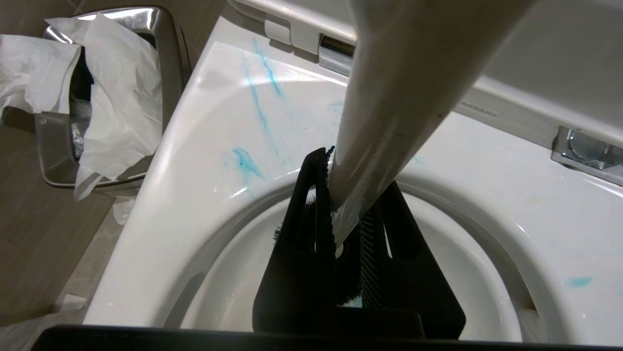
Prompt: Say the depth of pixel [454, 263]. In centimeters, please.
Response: About 28.8 centimeters.

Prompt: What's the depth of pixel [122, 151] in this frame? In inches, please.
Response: About 14.3 inches.

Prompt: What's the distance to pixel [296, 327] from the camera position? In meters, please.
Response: That's 0.069 meters.

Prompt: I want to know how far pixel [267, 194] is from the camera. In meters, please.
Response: Roughly 0.227 meters from the viewpoint.

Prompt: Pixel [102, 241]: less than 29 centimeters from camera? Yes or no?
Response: No

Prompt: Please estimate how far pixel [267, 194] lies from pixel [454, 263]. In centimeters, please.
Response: The distance is about 18.7 centimeters.

